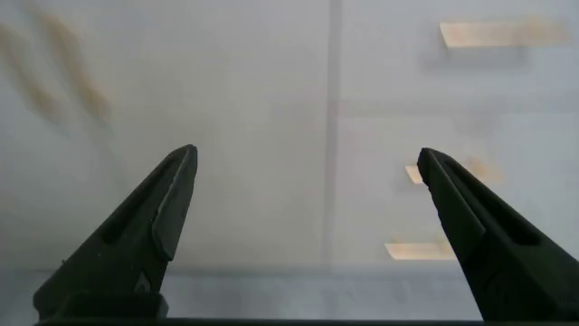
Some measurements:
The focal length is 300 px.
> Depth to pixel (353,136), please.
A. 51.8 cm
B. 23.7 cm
A. 51.8 cm
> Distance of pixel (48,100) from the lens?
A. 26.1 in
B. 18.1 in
B. 18.1 in
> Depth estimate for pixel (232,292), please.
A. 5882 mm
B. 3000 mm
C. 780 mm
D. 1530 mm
C. 780 mm
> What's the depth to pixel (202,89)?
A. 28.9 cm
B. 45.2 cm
B. 45.2 cm
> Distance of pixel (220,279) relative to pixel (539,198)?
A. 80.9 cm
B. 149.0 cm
A. 80.9 cm
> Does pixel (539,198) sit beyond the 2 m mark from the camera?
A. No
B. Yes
A. No
